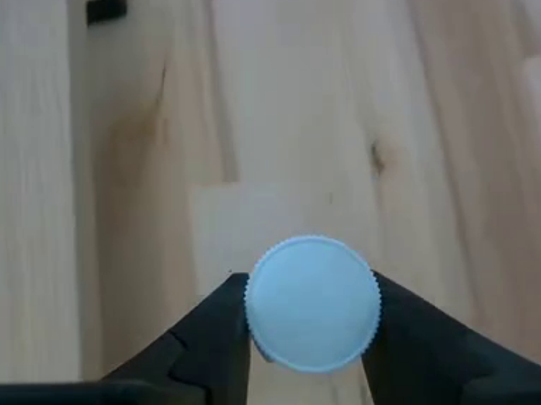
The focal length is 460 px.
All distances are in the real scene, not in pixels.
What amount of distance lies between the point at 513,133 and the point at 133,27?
0.158 metres

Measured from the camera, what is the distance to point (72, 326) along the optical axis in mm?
128

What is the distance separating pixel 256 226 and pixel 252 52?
7.1cm

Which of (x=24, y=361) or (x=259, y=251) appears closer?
(x=24, y=361)

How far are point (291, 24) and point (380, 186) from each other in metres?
0.075

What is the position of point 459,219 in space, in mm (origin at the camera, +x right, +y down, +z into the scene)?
(67, 6, 163)

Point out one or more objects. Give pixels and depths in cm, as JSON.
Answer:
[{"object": "white-capped medicine bottle", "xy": [312, 304], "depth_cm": 8.8}]

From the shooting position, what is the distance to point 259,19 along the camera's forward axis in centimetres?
18.9

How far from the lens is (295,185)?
0.570ft

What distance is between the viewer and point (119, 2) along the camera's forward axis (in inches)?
7.66

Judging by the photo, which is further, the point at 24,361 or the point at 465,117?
the point at 465,117

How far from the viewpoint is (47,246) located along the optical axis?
13.4cm

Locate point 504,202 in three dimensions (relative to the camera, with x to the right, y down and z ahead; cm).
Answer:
(8.2, 0.0, 16.2)

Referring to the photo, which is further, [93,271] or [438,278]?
[438,278]

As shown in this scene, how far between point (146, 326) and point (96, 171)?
0.066 m

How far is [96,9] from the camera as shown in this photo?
196mm

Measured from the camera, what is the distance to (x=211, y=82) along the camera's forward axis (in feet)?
0.612

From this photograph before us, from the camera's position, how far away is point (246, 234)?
6.80 inches
